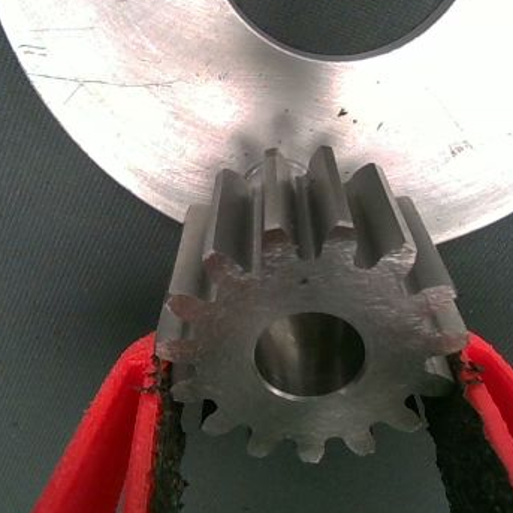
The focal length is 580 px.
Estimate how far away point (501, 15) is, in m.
0.11
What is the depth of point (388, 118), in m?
0.11
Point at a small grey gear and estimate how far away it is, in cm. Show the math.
Pixel: (293, 335)
Opposite edges: (242, 176), (362, 453)
Apparent size = √((362 - 242)² + (453 - 176)²) = 302 px
True size ≈ 4.8 cm
Distance = focal length × true size / apparent size = 580 × 4.8 / 302 = 9.2 cm
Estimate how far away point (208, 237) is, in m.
0.08
